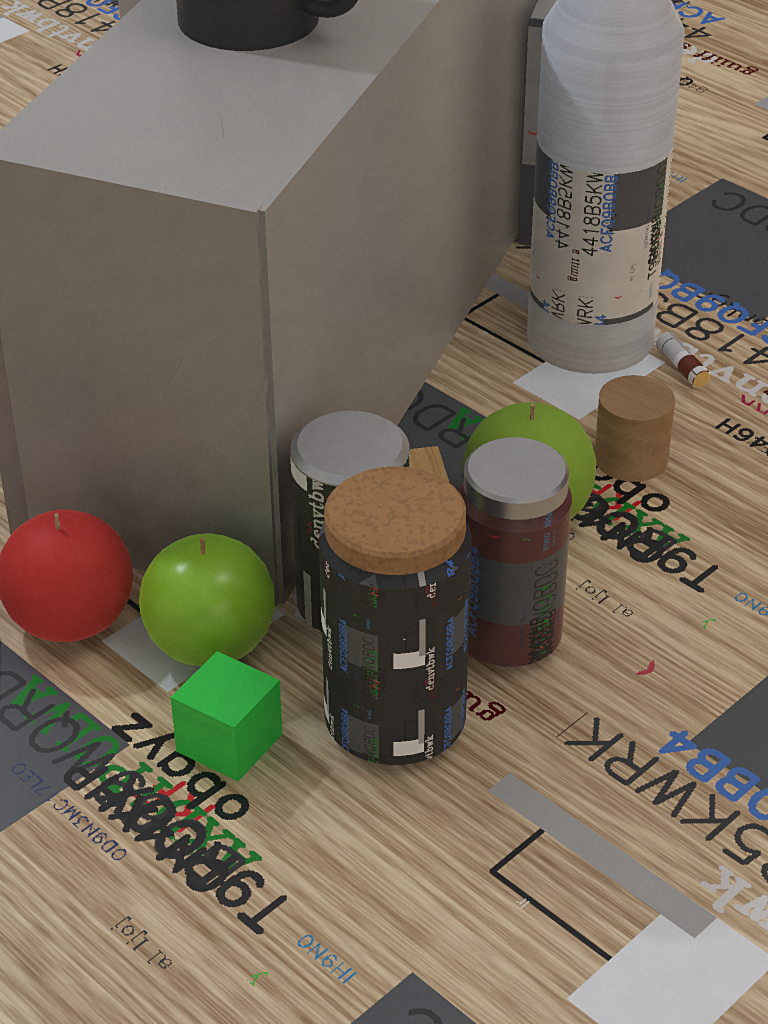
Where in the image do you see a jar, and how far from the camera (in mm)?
[395,614], 1000 mm

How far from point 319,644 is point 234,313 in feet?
0.695

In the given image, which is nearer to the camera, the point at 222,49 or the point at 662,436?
the point at 222,49

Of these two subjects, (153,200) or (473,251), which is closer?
(153,200)

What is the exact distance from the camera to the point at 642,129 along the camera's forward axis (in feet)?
4.061

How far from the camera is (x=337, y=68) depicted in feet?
3.679

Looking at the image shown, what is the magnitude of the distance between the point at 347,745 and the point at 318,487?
140 mm

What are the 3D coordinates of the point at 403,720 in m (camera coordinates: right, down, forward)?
(0.010, 0.110, 1.049)

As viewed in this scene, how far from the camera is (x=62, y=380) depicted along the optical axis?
1127 millimetres

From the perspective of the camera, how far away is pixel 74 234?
3.467 feet

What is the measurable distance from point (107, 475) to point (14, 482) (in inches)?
2.75

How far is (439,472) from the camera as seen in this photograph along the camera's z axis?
1.217 meters

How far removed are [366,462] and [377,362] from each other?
16.8 cm

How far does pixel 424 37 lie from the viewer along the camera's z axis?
117.7 cm

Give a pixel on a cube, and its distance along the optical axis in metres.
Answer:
(227, 715), 1.049 metres

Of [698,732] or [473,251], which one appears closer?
[698,732]

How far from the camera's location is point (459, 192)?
1320 millimetres

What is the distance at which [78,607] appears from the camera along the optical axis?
43.76 inches

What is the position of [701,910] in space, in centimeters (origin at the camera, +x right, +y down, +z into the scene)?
(16.0, 20.0, 100.2)
